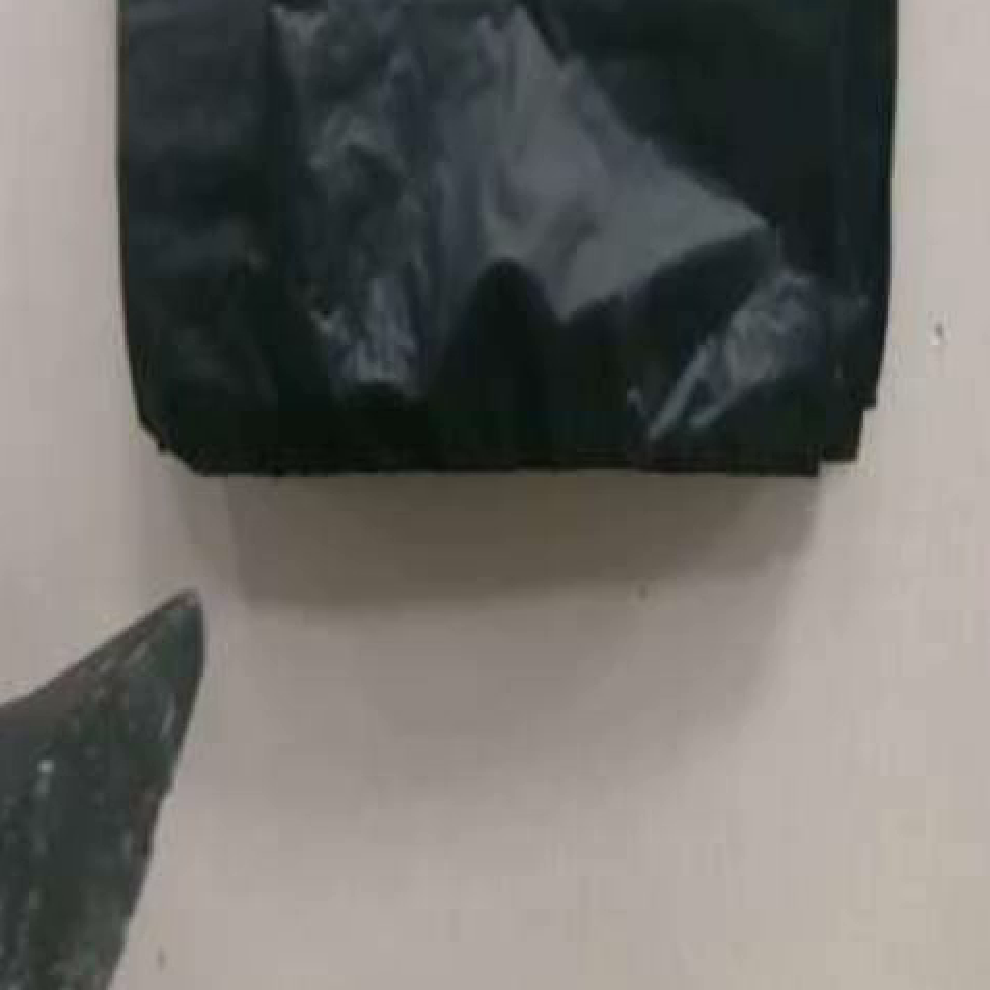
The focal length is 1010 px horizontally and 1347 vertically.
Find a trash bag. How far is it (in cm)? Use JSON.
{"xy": [509, 34], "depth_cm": 38.0}
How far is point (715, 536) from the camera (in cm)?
47.6
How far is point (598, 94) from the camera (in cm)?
38.4
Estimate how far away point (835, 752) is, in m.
0.491
